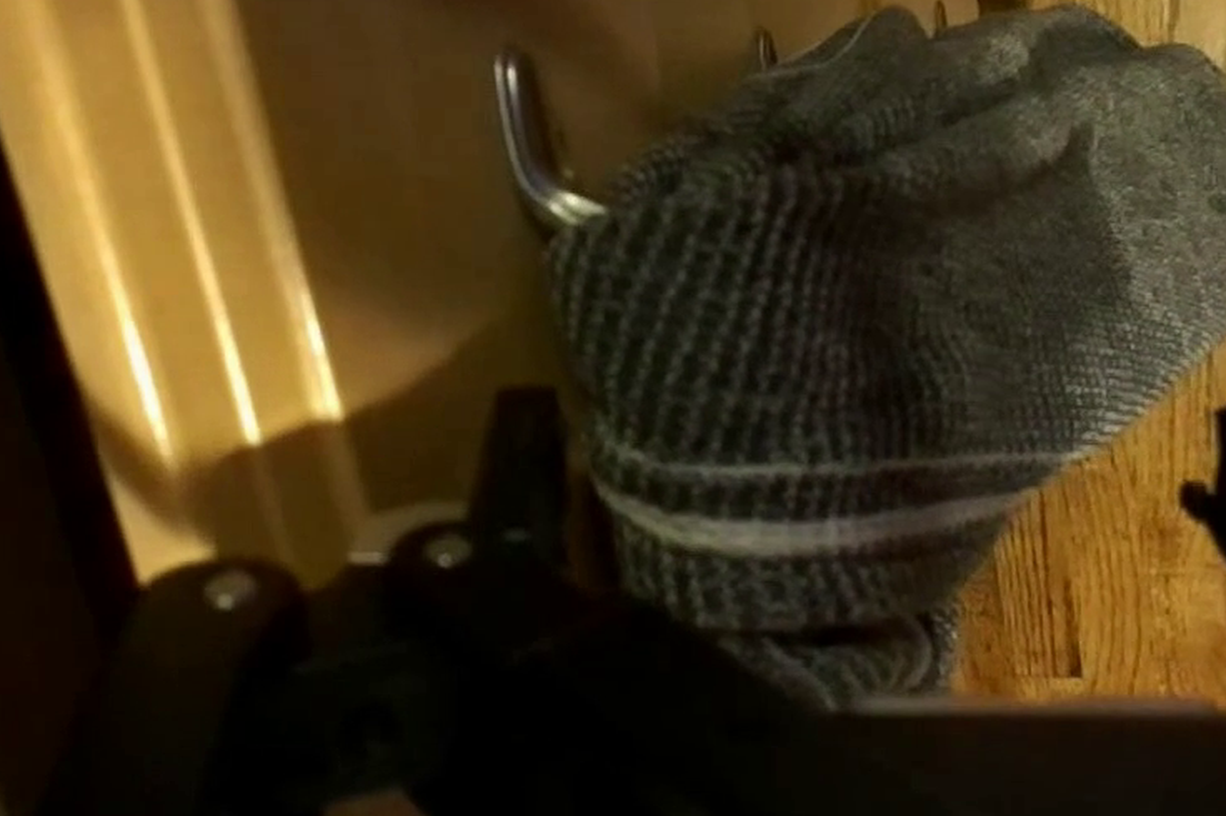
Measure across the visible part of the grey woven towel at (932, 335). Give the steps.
Real size ≈ 9.7 cm
Edge pixels: (679, 131), (1079, 455)
Size in pixels = √((1079 - 679)² + (455 - 131)²) = 515 px
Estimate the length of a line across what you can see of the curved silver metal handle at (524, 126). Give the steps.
Real size ≈ 2.5 cm
Edge pixels: (495, 67), (573, 225)
Size in pixels = √((573 - 495)² + (225 - 67)²) = 176 px
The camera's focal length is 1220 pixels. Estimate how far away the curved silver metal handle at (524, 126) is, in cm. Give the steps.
Depth = focal length × real size / size in pixels = 1220 × 2.5 / 176 = 17.3 cm
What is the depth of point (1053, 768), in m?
0.090
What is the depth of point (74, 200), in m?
0.121
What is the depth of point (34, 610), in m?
0.150
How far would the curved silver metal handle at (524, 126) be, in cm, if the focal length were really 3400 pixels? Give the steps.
Depth = focal length × real size / size in pixels = 3400 × 2.5 / 176 = 48.3 cm
